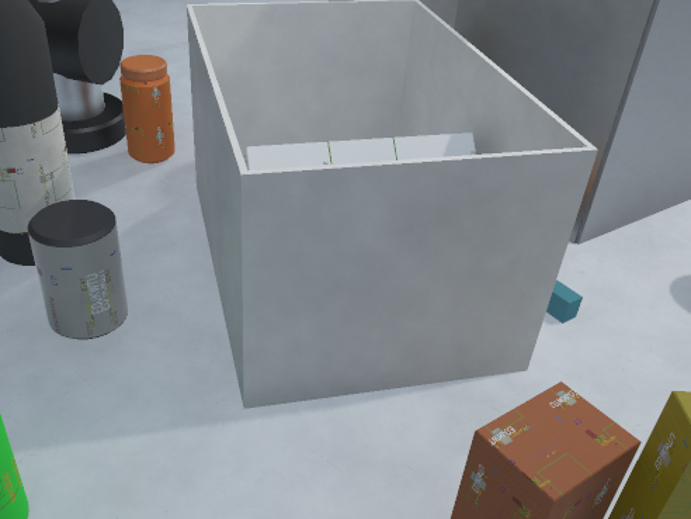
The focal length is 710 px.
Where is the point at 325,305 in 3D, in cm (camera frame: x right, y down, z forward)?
(-1.6, 3.6, 54.6)

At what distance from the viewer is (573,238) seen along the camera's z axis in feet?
2.75

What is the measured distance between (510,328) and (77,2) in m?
0.64

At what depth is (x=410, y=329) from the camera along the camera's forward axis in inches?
23.07

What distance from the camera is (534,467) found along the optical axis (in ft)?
1.34

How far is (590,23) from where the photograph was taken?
745 millimetres

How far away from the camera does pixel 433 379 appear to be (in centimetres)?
62.9

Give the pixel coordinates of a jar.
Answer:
(148, 109)

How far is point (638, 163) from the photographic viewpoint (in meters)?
0.82

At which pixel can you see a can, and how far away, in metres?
(79, 267), 0.592 metres

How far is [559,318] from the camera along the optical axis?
71.8 cm

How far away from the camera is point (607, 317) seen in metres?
0.73

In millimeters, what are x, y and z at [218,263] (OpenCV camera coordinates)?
(-124, 4, 689)
